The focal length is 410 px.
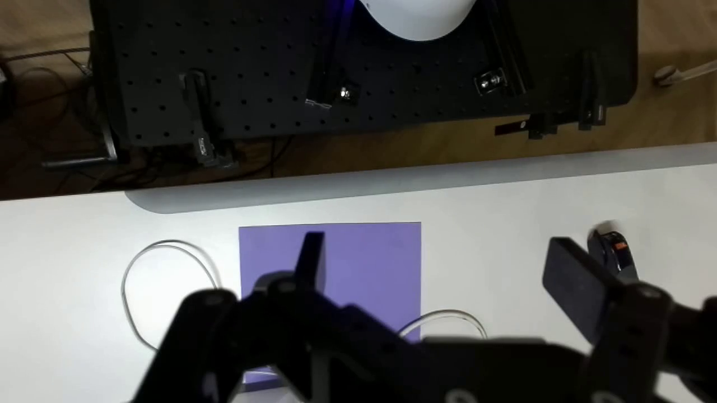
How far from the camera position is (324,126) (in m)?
0.55

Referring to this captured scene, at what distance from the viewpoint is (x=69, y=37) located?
124.5 cm

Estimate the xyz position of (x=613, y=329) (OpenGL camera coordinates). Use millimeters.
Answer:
(57, -28, -92)

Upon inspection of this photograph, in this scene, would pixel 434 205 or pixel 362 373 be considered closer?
pixel 362 373

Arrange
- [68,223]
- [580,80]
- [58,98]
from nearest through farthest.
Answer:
[68,223], [580,80], [58,98]

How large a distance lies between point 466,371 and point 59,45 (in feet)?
5.17

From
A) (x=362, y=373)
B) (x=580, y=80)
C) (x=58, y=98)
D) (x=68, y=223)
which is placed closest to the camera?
(x=362, y=373)

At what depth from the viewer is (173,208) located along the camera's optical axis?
1.775ft

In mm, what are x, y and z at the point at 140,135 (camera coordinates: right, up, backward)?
(-271, 84, -506)

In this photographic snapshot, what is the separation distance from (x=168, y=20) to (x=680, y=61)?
1874mm

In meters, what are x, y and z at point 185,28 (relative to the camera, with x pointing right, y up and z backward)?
(-0.215, 0.214, -0.503)

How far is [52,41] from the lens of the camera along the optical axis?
1238 millimetres

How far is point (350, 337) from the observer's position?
0.09 metres

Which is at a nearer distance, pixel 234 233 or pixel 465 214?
pixel 234 233

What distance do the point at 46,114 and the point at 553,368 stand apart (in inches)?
61.53

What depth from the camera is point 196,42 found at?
50.7 centimetres

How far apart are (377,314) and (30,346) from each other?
45.6 cm

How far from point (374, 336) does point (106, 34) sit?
0.55 metres

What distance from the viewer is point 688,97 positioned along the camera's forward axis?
1623mm

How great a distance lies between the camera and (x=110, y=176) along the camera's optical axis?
117.3 cm

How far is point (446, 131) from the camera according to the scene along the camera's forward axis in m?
1.45

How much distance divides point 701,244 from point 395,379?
84.1 cm

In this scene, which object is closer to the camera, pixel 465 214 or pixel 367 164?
pixel 465 214
